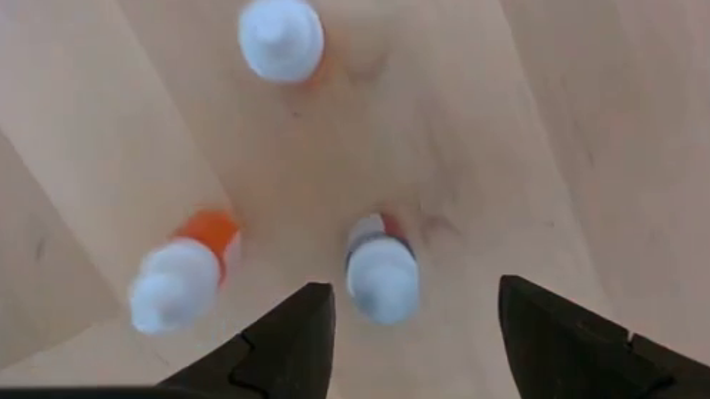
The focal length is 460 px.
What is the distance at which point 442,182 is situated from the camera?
0.133m

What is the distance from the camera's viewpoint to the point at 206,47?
12.6cm

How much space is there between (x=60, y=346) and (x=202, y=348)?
0.043 meters

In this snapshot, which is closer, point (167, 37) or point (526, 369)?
point (526, 369)

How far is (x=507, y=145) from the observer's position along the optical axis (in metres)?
0.131

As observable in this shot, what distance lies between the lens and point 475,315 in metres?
0.142

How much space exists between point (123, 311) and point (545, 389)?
0.396 feet

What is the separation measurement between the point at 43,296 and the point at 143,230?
1.50 inches

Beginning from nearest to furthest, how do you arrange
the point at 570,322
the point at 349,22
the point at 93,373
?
the point at 570,322
the point at 349,22
the point at 93,373

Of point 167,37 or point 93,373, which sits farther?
point 93,373

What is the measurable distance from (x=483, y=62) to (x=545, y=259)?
61 millimetres

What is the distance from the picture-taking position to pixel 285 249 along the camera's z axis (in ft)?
0.452

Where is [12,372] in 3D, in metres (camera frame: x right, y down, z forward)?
(-0.107, 0.054, 0.146)

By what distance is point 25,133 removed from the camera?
131 mm

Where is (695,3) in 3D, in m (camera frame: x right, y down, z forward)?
(0.093, -0.053, 0.122)

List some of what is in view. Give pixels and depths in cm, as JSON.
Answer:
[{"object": "small food coloring bottles", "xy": [382, 276], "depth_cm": 10.2}]

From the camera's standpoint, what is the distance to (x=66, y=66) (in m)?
0.127

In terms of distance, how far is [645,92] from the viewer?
0.418 feet
